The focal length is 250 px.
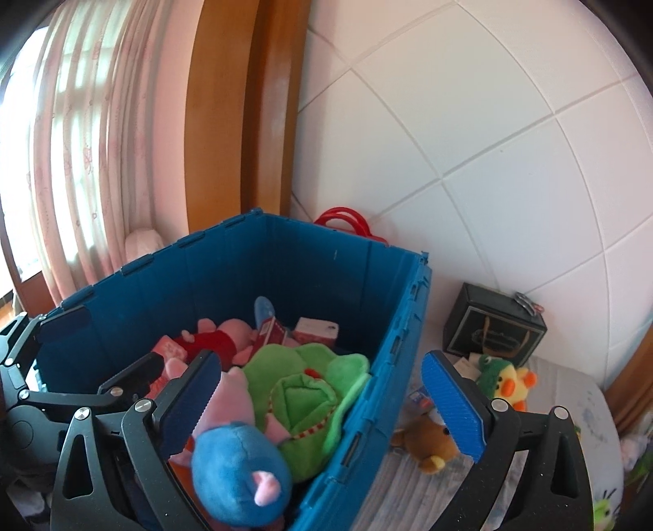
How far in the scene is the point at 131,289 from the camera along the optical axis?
11.65 inches

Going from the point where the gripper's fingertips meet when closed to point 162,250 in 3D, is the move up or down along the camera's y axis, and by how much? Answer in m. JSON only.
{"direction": "up", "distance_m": 0.080}

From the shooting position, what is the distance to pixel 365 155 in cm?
60.8

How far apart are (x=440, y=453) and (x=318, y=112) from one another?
0.832m

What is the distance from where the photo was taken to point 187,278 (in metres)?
0.394

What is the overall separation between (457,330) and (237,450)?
1.903ft

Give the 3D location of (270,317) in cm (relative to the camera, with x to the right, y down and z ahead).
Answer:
(-9.1, 6.9, 43.4)

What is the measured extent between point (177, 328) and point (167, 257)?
131 millimetres

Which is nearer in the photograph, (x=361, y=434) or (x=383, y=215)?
(x=361, y=434)

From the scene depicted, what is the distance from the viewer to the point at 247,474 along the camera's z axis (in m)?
0.140

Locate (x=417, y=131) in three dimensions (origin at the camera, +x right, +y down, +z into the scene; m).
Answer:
(0.240, -0.367, 0.521)

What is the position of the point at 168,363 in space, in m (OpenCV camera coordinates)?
(-0.165, 0.092, 0.222)

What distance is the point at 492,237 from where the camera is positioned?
21.40 inches

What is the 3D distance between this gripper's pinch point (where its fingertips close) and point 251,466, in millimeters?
123

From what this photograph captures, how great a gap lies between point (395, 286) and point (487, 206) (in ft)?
1.119

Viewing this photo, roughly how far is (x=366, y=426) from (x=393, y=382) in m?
0.055

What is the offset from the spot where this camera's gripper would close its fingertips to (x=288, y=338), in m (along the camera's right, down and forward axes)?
(-0.066, 0.080, 0.344)

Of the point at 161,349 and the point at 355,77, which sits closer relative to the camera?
the point at 161,349

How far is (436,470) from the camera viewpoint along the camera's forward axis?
278mm

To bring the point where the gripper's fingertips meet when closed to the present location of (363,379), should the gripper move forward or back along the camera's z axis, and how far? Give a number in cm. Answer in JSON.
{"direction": "forward", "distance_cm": 12.3}

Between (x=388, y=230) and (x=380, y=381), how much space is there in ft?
1.797

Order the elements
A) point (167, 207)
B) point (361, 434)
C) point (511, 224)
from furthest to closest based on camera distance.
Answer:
point (167, 207), point (511, 224), point (361, 434)

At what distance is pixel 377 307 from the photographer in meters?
0.515

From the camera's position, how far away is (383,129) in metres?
0.557

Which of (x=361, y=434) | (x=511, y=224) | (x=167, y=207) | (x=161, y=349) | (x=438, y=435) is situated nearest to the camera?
(x=361, y=434)

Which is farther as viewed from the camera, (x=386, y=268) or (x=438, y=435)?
(x=386, y=268)

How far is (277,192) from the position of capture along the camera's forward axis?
2.164ft
